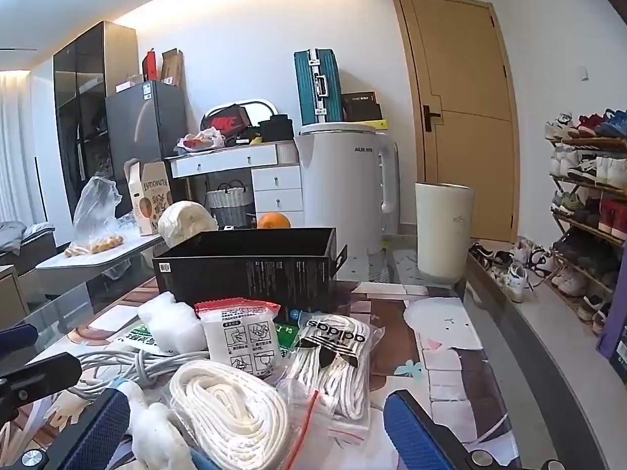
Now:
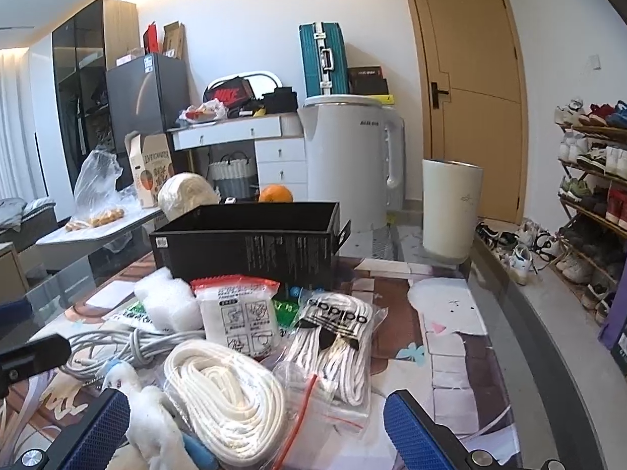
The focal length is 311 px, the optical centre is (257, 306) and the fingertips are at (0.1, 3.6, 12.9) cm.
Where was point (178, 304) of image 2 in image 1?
[183, 325]
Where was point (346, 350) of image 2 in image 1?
[345, 367]
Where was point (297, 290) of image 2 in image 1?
[296, 313]
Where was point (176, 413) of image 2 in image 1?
[182, 429]
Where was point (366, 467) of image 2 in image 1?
out of view
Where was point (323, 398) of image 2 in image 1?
[324, 413]
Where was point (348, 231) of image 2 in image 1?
[344, 256]
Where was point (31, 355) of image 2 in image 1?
[41, 374]
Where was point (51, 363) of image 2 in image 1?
[62, 382]
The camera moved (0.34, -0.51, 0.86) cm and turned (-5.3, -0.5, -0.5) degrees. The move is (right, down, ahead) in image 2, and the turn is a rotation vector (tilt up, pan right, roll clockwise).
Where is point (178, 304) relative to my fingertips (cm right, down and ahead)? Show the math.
Same point in image 1: (183, 325)
Lens distortion: small
Without the rotation = (183, 325) rotated by (5.3, 0.5, 0.5) degrees = (186, 296)
Disparity in x = 186 - 178 = 8 px, too small to triangulate
Estimated depth ≈ 21.6 cm
Right of the camera = (x - centre x) · depth / focal length = (178 - 257) · 21.6 / 311 = -5.5 cm
Down from the camera = (y - centre y) · depth / focal length = (304 - 306) · 21.6 / 311 = -0.1 cm
Offset = (right, down, depth) - fingertips = (-5.5, -0.1, 21.6) - (0.1, 3.6, 12.9) = (-5.6, -3.7, 8.7) cm
If I closed now, would that point be between the fingertips? no
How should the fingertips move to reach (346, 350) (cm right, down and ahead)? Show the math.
Same point in image 1: (345, 367)
Lens distortion: too large to triangulate
Estimated depth ≈ 19.5 cm
Right of the camera ≈ 5.8 cm
Down from the camera ≈ 2.8 cm
Offset = (right, down, depth) - fingertips = (5.8, 2.8, 19.5) - (0.1, 3.6, 12.9) = (5.7, -0.8, 6.6) cm
If I closed now, would that point be between the fingertips? no
